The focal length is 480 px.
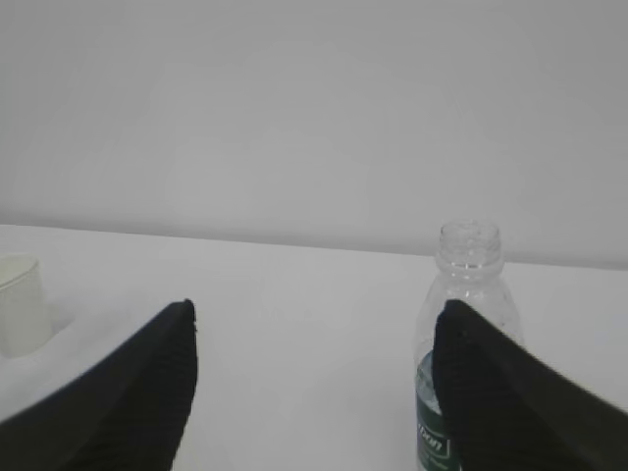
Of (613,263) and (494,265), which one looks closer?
(494,265)

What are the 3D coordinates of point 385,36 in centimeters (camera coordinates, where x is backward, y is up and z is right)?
(-48.2, 18.0, 6.9)

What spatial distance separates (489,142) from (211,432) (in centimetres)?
37.8

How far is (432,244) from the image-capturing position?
57.9 cm

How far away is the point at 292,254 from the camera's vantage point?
61.1cm

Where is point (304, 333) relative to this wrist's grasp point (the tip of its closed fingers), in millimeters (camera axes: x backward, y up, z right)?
(-340, -85, -10)

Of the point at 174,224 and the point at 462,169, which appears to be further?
the point at 174,224

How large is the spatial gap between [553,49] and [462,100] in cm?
9.0

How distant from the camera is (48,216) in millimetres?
794

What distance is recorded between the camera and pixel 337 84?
52.5 cm

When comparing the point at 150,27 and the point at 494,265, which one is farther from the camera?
the point at 150,27

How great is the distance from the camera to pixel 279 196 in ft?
2.04

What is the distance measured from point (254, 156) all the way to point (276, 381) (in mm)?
296

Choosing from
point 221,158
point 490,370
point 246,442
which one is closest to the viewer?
point 490,370

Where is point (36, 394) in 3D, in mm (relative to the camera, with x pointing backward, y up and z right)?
(-429, -157, -247)

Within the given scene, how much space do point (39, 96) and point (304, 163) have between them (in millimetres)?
399

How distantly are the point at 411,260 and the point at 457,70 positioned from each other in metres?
0.21

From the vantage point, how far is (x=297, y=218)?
62.6 cm

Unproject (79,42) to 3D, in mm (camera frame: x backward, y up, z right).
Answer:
(-614, 221, -299)

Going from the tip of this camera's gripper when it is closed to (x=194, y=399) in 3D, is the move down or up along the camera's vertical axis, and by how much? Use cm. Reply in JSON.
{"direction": "down", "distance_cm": 12.5}

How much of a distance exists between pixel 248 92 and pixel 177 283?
242 mm

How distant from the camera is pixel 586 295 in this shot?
46.3 cm

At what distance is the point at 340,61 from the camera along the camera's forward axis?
50.9cm

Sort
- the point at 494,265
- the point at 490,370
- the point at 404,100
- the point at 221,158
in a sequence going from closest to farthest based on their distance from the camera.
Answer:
the point at 490,370
the point at 494,265
the point at 404,100
the point at 221,158

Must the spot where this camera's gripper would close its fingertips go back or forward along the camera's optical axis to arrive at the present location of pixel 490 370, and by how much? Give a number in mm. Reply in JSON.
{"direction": "back", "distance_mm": 34}

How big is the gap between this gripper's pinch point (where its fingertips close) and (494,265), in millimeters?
144

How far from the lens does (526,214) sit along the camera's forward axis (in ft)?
1.72
